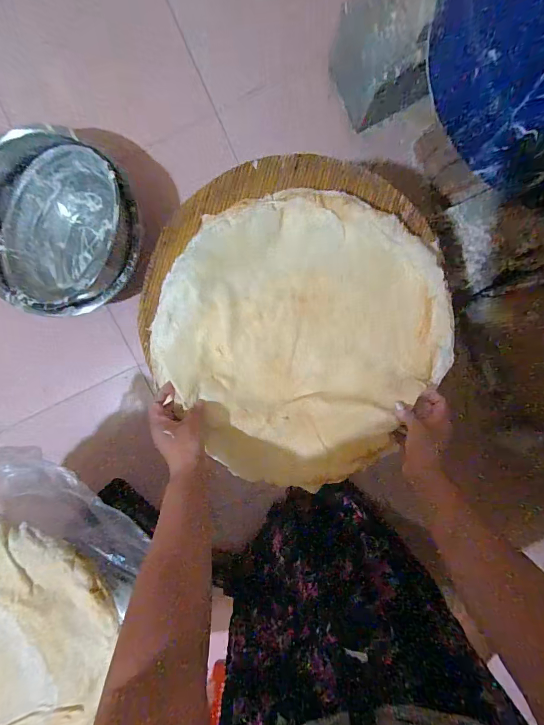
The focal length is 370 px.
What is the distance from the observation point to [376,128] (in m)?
1.025

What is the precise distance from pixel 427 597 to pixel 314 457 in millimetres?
258

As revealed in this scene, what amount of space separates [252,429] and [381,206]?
39.4 centimetres

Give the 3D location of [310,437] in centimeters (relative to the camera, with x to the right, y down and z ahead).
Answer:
(6.1, 12.1, 57.8)

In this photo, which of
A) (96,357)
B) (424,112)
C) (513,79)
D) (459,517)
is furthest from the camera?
(96,357)

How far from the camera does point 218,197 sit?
0.589 m

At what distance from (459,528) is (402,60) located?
92.7 centimetres

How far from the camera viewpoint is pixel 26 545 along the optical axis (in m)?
0.554

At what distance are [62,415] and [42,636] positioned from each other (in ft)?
2.193

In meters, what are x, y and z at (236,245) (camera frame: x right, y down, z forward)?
(-0.053, -0.165, 0.547)

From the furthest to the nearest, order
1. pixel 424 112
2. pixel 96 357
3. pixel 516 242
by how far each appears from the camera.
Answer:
pixel 96 357
pixel 424 112
pixel 516 242

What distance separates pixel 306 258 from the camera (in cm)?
56.1

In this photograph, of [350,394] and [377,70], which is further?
[377,70]

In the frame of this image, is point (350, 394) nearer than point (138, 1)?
Yes

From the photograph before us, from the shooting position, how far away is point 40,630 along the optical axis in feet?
1.785

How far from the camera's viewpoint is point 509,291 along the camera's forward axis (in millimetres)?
839

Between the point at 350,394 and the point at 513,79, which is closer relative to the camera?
the point at 350,394

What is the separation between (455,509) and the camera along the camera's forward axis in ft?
1.711

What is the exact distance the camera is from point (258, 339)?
577 millimetres

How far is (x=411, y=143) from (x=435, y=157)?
72 millimetres

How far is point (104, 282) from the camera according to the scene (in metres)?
0.894

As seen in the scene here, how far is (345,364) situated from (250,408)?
16.5 cm

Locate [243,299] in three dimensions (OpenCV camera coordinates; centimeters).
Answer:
(-4.4, -9.2, 56.9)
